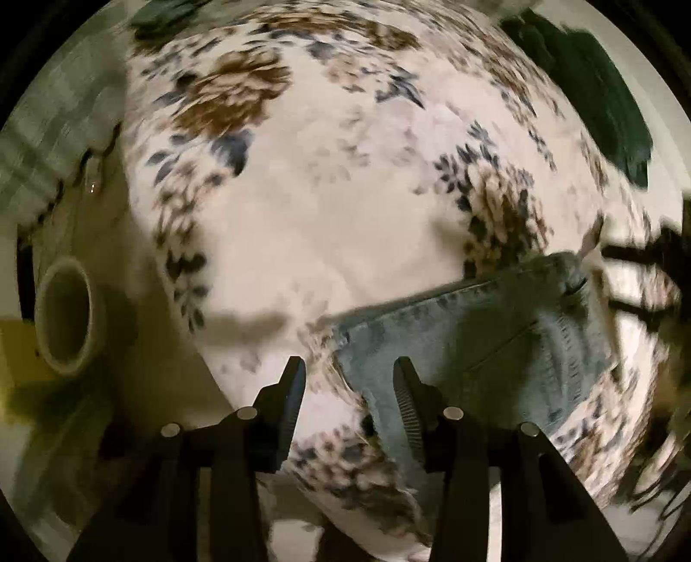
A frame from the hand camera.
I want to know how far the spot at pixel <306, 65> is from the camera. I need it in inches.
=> around 7.9 in
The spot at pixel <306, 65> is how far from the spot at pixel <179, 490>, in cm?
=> around 33.0 cm
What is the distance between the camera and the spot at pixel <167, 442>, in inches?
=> around 2.2 in
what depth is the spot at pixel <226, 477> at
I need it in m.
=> around 0.048 m
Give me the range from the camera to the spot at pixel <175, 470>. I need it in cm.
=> around 4.8 cm
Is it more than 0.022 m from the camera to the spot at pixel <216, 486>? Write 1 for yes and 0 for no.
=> 1
